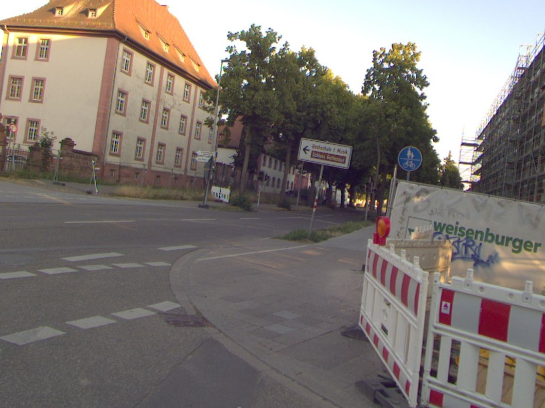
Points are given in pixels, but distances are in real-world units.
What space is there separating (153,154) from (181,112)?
257 inches

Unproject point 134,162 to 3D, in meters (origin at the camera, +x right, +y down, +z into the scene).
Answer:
(-12.10, -3.58, 44.79)

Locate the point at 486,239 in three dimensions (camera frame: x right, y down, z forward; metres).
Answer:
(4.07, 0.65, 9.61)

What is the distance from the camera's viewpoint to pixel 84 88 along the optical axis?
40.3 meters

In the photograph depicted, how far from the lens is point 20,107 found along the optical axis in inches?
1655

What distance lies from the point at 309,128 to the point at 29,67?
2401 cm

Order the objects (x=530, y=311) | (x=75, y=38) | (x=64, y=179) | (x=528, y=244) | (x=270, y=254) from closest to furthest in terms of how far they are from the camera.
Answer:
(x=530, y=311), (x=528, y=244), (x=270, y=254), (x=64, y=179), (x=75, y=38)

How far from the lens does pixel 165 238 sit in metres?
12.4

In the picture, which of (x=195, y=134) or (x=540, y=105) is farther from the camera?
(x=195, y=134)

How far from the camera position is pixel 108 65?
39.7 metres

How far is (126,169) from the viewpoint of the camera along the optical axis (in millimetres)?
43713

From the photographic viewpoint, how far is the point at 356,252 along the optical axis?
1495cm

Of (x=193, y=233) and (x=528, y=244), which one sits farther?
(x=193, y=233)

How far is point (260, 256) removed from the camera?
37.3 ft

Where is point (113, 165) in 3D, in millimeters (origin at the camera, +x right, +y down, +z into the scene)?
(-13024, -3034, 41802)

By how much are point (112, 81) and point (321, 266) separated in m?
34.2

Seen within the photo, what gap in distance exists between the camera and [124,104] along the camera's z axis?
42.3 metres

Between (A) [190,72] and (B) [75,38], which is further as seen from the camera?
(A) [190,72]

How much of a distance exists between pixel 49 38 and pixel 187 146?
17.2 meters

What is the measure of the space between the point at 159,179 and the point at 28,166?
16992 millimetres

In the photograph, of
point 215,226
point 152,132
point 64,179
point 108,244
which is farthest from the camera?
point 152,132

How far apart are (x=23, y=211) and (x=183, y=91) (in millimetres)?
39120

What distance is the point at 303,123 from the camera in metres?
45.4
